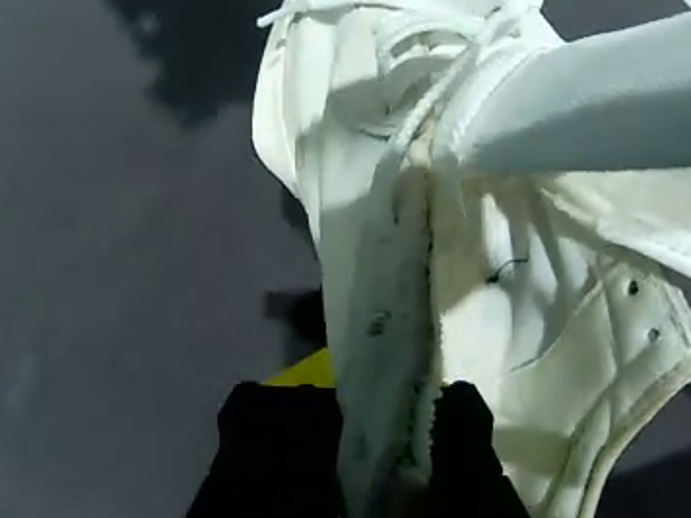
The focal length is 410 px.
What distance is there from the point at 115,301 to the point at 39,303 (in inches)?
3.10

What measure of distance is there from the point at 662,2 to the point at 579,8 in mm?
104

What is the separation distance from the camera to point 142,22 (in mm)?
243

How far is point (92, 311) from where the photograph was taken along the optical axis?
243mm

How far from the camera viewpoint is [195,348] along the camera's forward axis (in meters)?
0.238

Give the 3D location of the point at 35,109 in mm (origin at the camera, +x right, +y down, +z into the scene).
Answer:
(-256, -108, 248)

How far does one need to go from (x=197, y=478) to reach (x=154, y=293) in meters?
0.128

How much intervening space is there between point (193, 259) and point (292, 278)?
63 mm

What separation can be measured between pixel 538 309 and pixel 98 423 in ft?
0.951

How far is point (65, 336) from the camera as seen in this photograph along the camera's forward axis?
244 millimetres

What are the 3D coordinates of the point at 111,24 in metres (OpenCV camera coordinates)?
(-0.189, -0.173, 0.245)

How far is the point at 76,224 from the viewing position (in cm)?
24.4

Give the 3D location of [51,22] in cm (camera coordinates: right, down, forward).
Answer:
(-27.0, -19.4, 25.0)

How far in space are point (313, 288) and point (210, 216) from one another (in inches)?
2.96

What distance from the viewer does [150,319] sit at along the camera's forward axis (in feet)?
0.787

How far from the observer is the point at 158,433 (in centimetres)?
24.0

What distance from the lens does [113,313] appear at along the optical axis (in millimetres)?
242

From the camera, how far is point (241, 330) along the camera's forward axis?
0.236m
